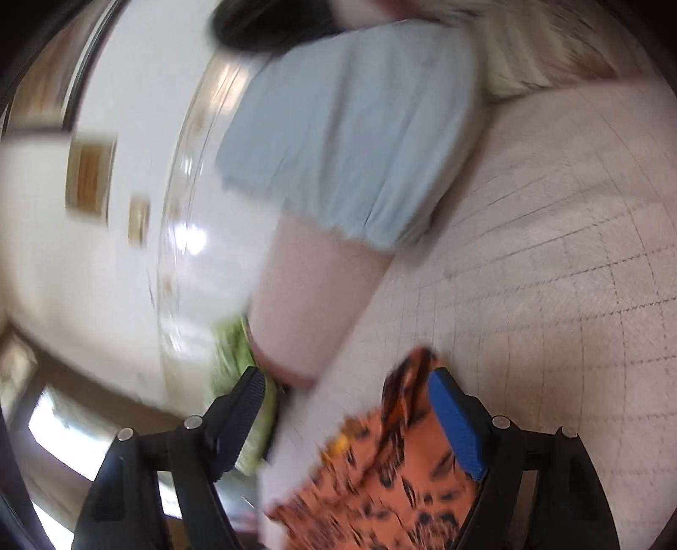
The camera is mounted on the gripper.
measured distance the light blue pillow seen at (351,139) to pixel (337,113) (m) ... 0.050
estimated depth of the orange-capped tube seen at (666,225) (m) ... Orange-capped tube not found
